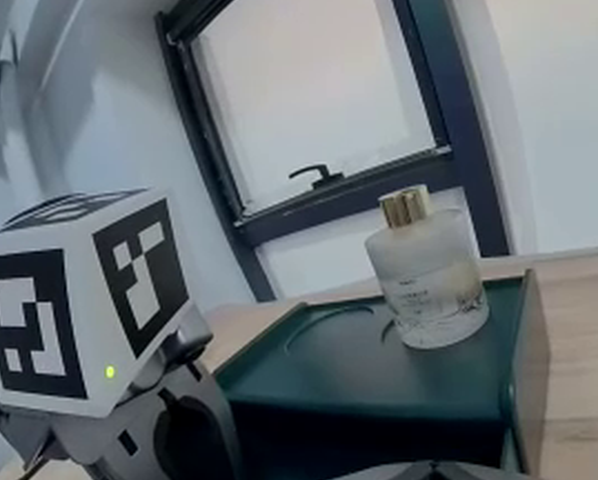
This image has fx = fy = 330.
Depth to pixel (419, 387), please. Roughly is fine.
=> 16 centimeters
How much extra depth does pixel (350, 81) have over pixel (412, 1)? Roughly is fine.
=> 23 centimeters
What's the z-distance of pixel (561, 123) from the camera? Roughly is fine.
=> 58 centimeters
